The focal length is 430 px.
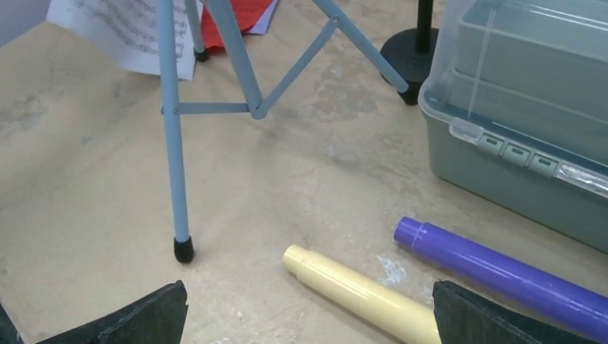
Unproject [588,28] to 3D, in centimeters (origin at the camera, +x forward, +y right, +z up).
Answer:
(24.6, 16.6, 8.4)

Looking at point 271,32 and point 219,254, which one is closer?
point 219,254

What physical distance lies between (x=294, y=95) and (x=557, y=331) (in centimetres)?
48.7

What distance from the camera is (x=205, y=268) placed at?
428 mm

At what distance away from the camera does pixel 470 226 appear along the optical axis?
40.4 centimetres

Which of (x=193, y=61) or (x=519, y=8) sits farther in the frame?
(x=193, y=61)

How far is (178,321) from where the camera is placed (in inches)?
5.35

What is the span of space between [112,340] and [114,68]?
643mm

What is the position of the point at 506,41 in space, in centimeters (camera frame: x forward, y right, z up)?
(27.8, 13.2, 8.5)

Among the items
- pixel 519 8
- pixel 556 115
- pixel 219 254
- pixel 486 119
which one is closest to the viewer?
pixel 519 8

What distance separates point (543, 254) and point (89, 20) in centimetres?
52.8

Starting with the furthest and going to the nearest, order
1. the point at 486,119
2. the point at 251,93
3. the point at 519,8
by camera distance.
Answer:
the point at 251,93
the point at 486,119
the point at 519,8

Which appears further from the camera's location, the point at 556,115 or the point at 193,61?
the point at 193,61

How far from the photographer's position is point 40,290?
1.465ft

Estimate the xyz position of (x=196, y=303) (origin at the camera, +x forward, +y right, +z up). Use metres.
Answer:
(0.407, -0.103, -0.126)

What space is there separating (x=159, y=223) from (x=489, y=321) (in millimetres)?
425

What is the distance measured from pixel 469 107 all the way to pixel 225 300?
27.6 cm

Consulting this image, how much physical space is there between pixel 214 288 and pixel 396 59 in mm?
348

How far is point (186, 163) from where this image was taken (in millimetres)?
516

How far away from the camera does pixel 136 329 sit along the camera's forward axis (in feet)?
0.335

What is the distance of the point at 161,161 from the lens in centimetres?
52.5

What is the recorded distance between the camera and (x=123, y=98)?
1.992 ft

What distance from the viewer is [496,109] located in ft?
1.039
